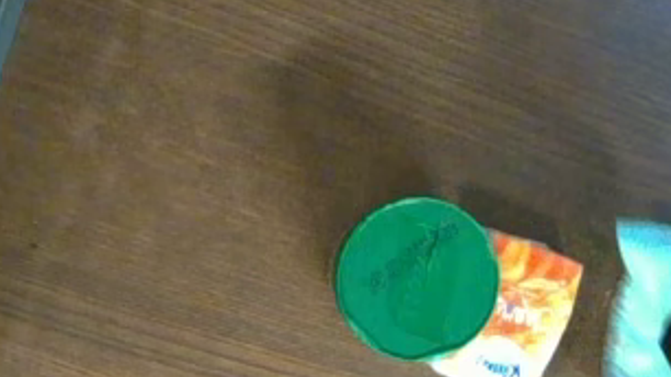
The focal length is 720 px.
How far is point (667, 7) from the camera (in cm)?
37.1
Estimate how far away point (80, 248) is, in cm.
36.1
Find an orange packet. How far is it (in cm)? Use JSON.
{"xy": [498, 364], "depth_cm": 34.0}
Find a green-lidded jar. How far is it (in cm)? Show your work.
Location: (415, 264)
Edges: (341, 304), (491, 254)
Span in pixels = √((491 − 341)² + (304 − 254)²) = 158 px
True span ≈ 6.3 cm
Depth = focal length × true span ÷ span in pixels = 720 × 6.3 ÷ 158 = 28.7 cm
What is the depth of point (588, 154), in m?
0.371
